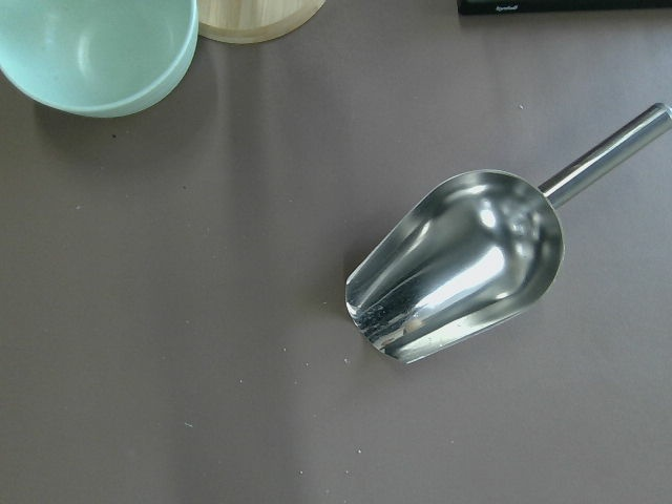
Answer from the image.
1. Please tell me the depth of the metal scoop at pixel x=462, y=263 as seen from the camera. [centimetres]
32.1 centimetres
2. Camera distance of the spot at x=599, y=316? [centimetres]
34.6 centimetres
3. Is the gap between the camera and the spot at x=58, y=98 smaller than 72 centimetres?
yep
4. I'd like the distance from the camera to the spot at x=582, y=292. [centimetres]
34.7 centimetres
